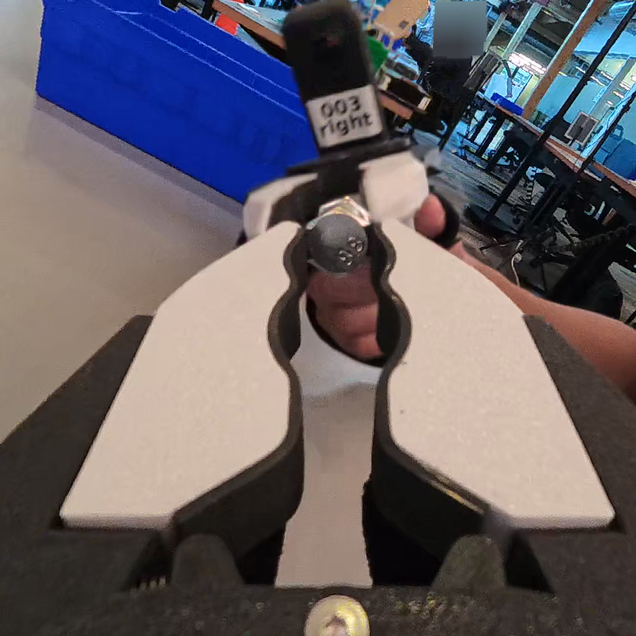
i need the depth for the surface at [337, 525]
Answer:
Approximately 25.9cm.
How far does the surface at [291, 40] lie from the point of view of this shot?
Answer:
27.3cm or so.
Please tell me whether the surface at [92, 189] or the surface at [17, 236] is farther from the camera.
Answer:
The surface at [92, 189] is farther.
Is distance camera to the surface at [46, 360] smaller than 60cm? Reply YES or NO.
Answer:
YES.
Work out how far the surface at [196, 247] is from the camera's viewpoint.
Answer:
I'd say 39.4cm.
